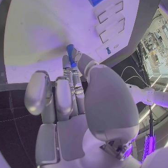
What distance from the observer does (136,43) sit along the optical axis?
0.308 metres

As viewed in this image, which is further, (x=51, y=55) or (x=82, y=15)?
(x=51, y=55)

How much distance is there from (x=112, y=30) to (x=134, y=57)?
74.9 centimetres

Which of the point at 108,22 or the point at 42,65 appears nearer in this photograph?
the point at 108,22

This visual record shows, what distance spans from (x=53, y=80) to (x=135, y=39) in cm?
48.3

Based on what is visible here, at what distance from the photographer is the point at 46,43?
0.102m

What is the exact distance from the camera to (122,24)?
99mm

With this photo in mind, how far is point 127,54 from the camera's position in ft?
1.539

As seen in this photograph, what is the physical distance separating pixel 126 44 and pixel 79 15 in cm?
31.0

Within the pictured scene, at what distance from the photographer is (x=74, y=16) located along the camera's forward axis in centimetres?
7.9

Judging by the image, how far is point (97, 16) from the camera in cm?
8.1

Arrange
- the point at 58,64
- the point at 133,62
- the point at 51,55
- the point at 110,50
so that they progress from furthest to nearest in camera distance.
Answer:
the point at 133,62
the point at 110,50
the point at 58,64
the point at 51,55

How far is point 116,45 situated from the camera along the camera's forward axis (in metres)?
0.221

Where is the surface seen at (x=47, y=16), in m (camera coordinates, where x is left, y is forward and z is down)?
(0.056, 0.061, -0.077)

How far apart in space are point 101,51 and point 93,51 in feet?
0.155

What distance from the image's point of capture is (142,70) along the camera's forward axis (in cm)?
53.9

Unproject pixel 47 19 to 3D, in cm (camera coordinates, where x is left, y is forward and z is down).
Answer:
(5.7, 6.5, -7.5)

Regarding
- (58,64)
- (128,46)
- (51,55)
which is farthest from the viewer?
(128,46)

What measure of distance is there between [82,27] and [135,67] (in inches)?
31.32

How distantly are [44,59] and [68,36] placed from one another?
7.8cm

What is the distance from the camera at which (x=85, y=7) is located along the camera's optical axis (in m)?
0.069

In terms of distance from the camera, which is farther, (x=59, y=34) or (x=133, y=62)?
(x=133, y=62)

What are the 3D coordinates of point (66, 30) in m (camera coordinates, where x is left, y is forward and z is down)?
(0.034, 0.098, -0.080)
